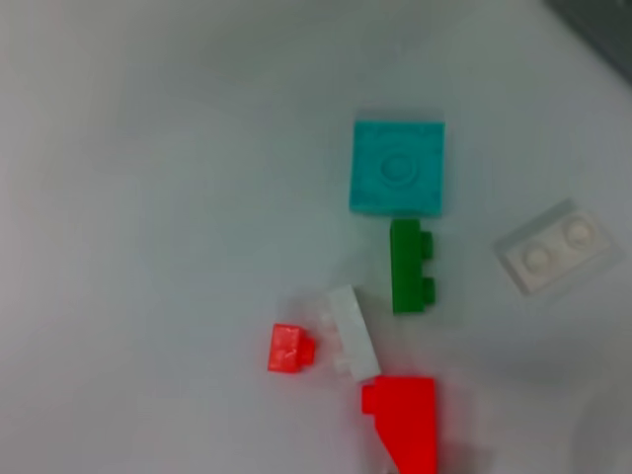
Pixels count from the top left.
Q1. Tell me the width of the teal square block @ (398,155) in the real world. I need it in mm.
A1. Best guess: 31 mm.

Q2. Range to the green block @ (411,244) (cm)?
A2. Close to 20.0 cm.

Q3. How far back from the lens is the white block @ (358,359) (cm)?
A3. Close to 19.7 cm.

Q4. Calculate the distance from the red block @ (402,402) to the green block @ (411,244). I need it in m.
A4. The distance is about 0.051 m.

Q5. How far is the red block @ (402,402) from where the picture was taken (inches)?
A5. I'd estimate 7.5 in.

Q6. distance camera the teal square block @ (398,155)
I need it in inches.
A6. About 8.3 in from the camera.

